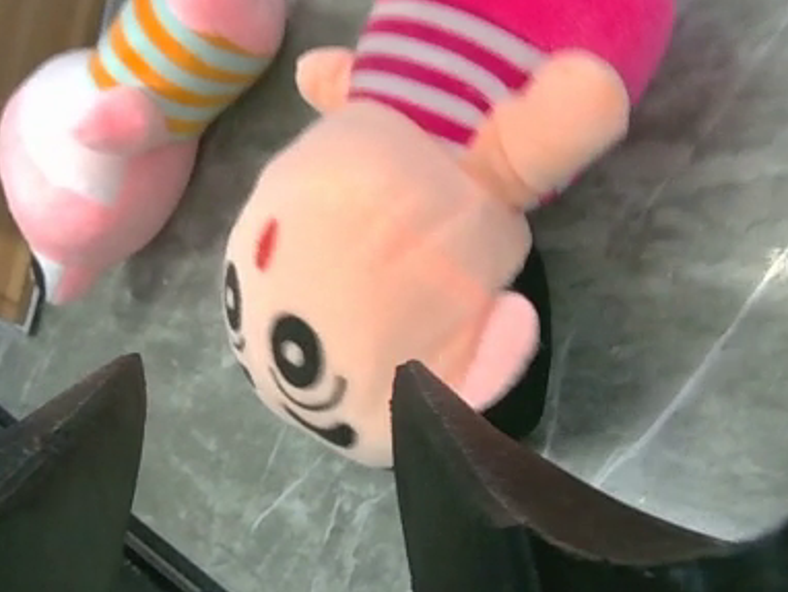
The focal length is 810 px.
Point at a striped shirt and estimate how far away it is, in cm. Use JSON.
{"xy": [197, 73], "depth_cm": 34.4}
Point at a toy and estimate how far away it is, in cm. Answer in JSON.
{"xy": [520, 17], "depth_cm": 21.8}
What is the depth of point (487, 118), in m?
0.21
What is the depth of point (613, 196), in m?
0.26
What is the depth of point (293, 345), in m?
0.22
